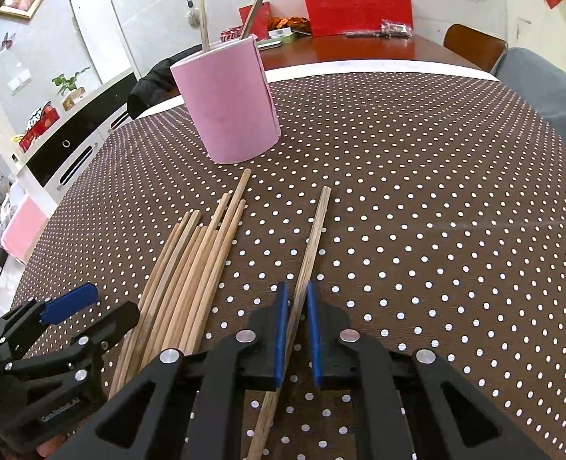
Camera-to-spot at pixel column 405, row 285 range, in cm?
I'd estimate 11.8 cm.
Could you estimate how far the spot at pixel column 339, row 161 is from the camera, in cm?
Roughly 19.3 cm from the viewpoint.
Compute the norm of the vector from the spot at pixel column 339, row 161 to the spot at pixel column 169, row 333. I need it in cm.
My estimate is 17.7 cm.
